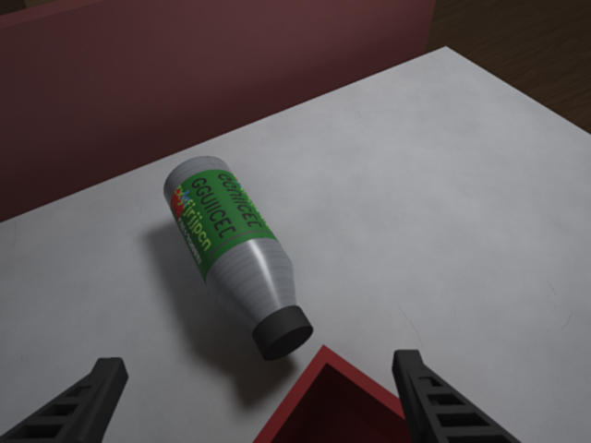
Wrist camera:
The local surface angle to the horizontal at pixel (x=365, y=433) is 0 degrees.
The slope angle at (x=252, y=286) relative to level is 27 degrees.
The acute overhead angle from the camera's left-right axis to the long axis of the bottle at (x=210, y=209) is 60 degrees.
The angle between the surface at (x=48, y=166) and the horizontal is 90 degrees.
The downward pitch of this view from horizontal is 53 degrees.
